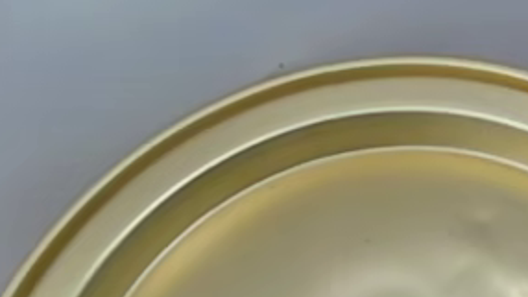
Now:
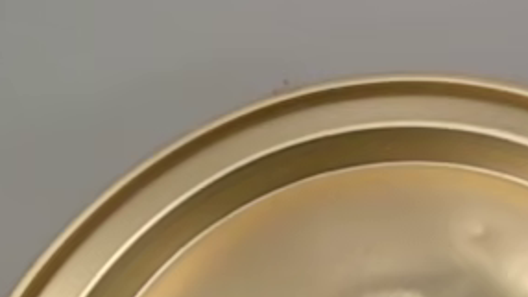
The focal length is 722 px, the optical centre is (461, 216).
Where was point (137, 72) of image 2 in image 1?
out of view
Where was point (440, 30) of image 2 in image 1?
out of view
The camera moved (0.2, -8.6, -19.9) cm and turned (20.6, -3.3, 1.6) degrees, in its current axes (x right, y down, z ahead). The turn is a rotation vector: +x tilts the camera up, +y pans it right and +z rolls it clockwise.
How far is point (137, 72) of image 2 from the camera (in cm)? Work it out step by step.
Same point in image 1: out of view, so can't triangulate
Estimated depth ~ 20.0 cm
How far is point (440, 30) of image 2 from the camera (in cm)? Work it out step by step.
Same point in image 1: out of view, so can't triangulate
Estimated depth ~ 23.9 cm
